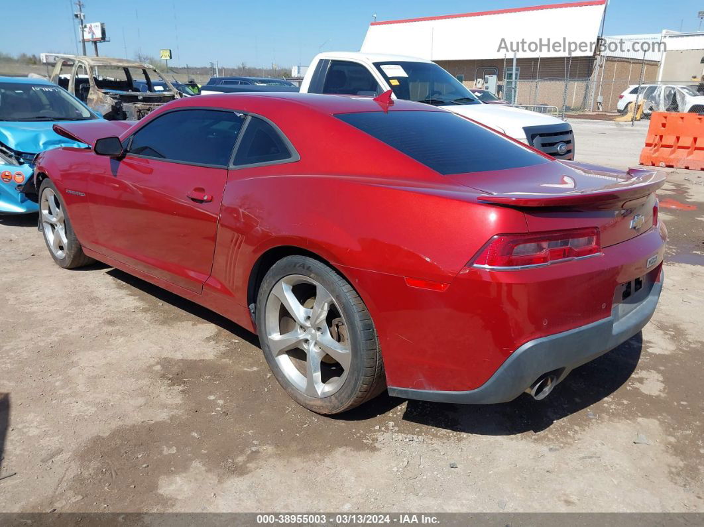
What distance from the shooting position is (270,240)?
286cm

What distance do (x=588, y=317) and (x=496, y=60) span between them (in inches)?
1469

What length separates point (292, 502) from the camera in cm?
234

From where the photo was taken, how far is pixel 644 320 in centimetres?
279

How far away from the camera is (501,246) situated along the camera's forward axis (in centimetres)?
219

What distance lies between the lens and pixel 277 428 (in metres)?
2.83

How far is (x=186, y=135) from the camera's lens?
12.1 ft

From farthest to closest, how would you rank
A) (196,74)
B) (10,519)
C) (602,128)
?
1. (196,74)
2. (602,128)
3. (10,519)

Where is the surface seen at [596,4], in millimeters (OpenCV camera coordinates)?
(13630, -14462, 31688)

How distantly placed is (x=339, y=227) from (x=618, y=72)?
38361mm

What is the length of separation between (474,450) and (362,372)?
66cm

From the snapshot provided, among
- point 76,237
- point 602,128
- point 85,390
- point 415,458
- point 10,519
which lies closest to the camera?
point 10,519

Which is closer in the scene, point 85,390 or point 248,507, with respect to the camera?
point 248,507

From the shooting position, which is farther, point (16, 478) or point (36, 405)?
point (36, 405)

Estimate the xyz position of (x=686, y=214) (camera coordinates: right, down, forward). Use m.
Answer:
(4.41, -0.65, 7.48)

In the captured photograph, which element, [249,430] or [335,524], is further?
[249,430]

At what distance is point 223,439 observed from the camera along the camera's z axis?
2.74m

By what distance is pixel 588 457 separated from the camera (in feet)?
8.65

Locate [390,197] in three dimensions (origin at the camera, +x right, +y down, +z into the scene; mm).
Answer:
(166, -288, 2469)

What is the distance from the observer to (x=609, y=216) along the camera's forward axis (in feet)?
8.05

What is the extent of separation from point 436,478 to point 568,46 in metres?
35.5

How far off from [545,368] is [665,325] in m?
2.32

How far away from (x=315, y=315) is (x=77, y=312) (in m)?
2.31
